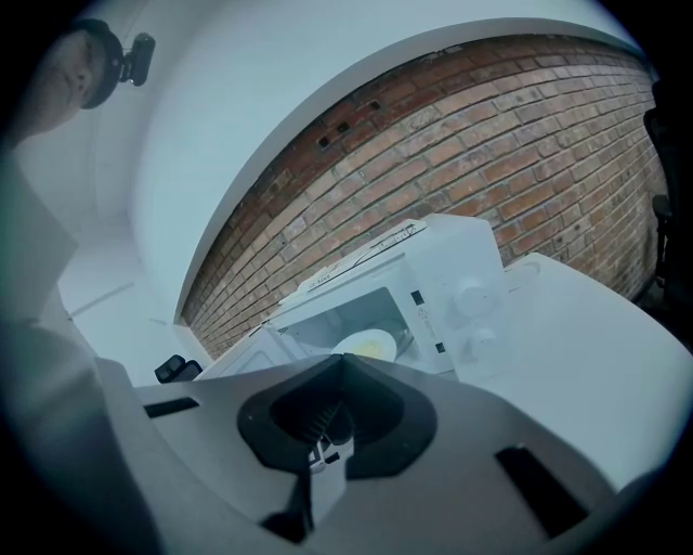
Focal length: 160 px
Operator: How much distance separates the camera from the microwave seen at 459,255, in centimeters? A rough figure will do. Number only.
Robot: 15
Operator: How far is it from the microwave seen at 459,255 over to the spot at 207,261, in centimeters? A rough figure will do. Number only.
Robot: 122
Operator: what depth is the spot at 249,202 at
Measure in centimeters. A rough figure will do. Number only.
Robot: 60
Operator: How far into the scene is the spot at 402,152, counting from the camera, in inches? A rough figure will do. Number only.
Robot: 15
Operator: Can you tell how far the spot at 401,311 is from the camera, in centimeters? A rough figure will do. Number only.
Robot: 23
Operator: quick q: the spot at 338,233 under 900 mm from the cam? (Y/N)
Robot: Y
